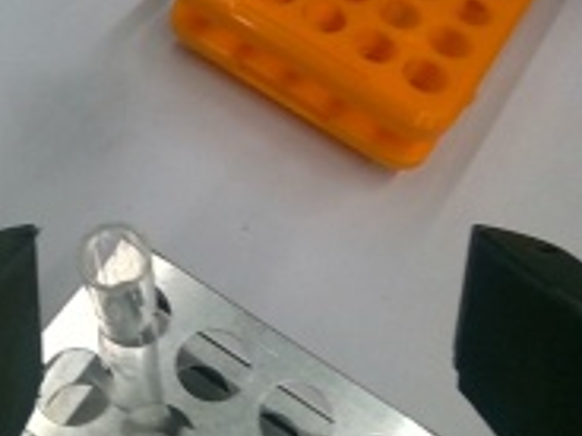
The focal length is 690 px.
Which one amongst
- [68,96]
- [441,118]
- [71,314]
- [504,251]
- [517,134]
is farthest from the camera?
[517,134]

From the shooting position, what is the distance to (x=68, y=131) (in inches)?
10.73

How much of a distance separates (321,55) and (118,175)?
9.1 centimetres

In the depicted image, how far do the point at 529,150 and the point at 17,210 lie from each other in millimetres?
225

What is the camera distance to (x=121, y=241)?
0.407 feet

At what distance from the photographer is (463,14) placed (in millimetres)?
298

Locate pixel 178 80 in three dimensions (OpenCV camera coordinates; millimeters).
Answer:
(-50, -61, 299)

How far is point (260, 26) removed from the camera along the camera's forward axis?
26.2cm

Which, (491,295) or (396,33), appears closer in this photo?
(491,295)

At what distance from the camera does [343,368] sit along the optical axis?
253 millimetres

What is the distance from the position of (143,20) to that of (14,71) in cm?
6.5

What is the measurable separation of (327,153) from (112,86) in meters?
0.097

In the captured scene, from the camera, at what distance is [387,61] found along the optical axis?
0.272 meters

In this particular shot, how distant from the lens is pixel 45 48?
11.42 inches

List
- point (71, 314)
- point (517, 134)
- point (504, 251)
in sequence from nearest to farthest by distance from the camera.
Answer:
point (504, 251) < point (71, 314) < point (517, 134)

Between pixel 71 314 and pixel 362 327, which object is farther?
pixel 362 327

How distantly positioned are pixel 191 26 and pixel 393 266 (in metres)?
0.130

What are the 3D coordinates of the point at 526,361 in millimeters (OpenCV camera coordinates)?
(28, 18, 89)

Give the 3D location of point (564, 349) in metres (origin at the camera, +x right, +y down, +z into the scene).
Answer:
(0.030, 0.015, 0.082)

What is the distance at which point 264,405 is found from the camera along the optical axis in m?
0.164

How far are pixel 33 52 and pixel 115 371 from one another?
7.25 inches

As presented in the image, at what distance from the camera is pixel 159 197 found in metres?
0.268

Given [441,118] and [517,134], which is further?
[517,134]
